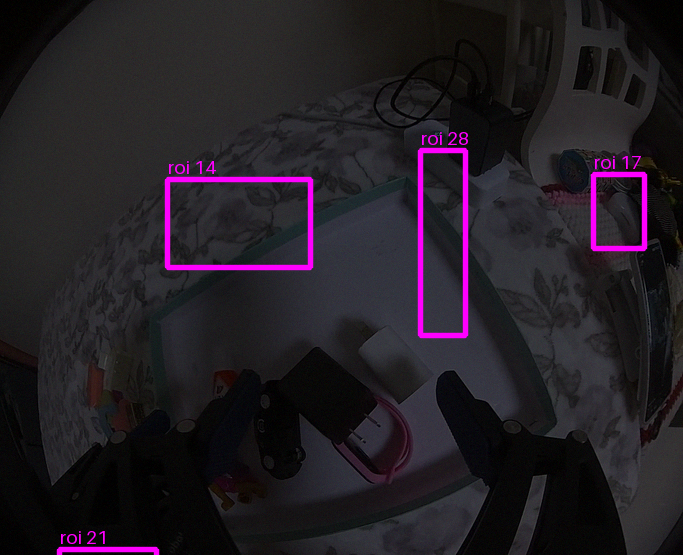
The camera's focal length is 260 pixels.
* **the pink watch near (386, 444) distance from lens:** 16.8 cm
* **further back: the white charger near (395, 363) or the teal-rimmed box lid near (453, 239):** the teal-rimmed box lid
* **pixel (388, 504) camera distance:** 14.7 cm
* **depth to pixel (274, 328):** 21.8 cm
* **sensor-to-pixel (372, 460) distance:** 16.6 cm
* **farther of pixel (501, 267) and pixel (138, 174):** pixel (138, 174)
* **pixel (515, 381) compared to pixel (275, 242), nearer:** pixel (515, 381)
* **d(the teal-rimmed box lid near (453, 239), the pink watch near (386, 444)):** 16.2 cm
